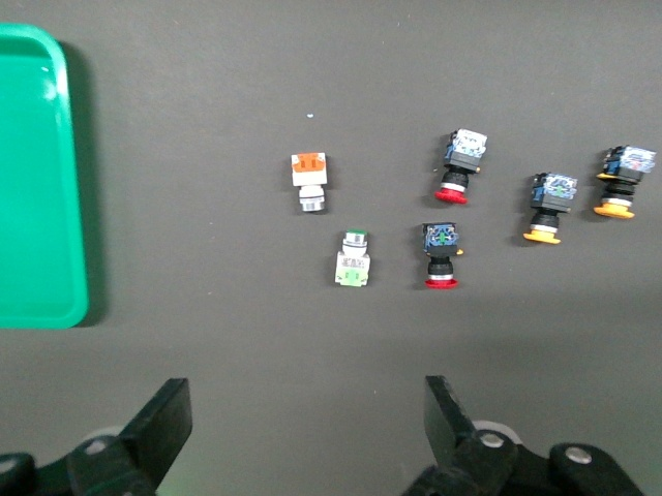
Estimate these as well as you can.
Operator: How far is the spot at <108, 255> from where the picture was taken?
Robot: 0.481 m
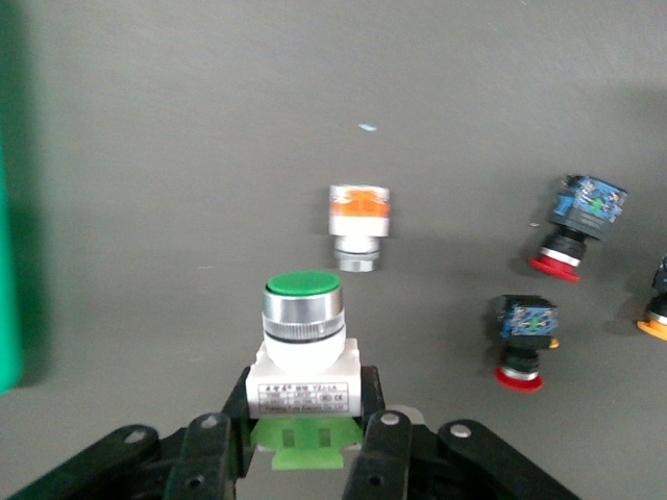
Operator: How far is the spot at <207, 239> from where the picture was taken?
Robot: 0.324 m
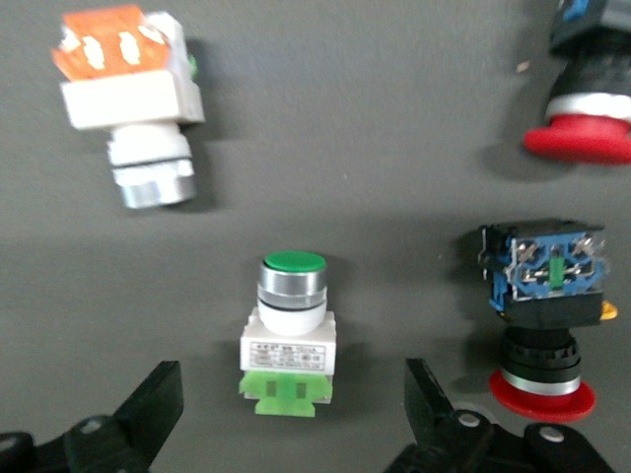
Operator: How far is the spot at <241, 232> from where the picture was taken?
Robot: 0.164 m
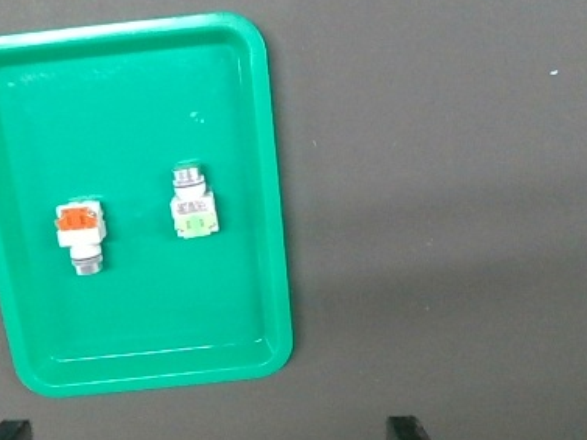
Operator: How far is the spot at <363, 338> from where the picture was taken?
Robot: 0.600 m
